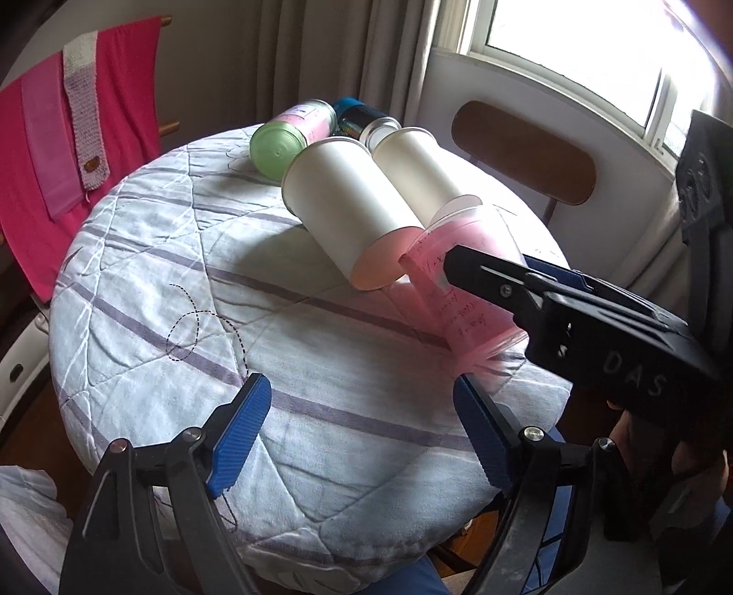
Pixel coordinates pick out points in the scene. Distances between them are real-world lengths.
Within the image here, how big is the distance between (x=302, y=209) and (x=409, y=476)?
151mm

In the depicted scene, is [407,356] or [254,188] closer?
[407,356]

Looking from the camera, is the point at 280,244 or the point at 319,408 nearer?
the point at 319,408

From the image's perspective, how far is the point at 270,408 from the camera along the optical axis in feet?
0.387

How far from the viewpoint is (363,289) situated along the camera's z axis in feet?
0.534

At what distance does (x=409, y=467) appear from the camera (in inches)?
4.27

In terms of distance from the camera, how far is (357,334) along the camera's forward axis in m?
0.152

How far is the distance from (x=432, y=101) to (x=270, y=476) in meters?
0.986

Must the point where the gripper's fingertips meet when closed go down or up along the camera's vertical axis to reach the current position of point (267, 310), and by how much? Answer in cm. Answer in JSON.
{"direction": "up", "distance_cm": 3.0}

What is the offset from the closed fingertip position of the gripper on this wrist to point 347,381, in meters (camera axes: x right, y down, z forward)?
(-0.006, 0.004, 0.002)

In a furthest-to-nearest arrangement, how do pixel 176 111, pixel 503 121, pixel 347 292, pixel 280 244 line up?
pixel 176 111 → pixel 503 121 → pixel 280 244 → pixel 347 292

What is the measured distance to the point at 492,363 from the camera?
5.83 inches

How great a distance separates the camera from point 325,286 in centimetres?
17.2

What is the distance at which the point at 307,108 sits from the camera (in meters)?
0.259

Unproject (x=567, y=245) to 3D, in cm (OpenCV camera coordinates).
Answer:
(67.2, -18.2, 71.9)

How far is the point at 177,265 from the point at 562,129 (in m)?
0.951

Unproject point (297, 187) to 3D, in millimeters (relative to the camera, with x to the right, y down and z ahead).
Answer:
(-37, -67, 153)

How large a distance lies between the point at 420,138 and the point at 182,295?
0.703ft

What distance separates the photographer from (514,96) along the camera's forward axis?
574mm

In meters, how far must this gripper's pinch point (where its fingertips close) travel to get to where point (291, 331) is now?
0.045

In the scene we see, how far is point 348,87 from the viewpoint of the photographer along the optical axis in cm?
73.7

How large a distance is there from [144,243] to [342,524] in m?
0.238

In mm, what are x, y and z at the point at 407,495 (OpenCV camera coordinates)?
(20, 84, 100)

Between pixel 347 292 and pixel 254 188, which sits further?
pixel 254 188

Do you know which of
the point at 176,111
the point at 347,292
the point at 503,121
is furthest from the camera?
the point at 176,111

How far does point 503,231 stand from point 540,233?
0.615ft

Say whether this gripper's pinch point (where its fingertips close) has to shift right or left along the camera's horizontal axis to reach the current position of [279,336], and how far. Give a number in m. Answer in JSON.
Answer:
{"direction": "left", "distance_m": 0.043}
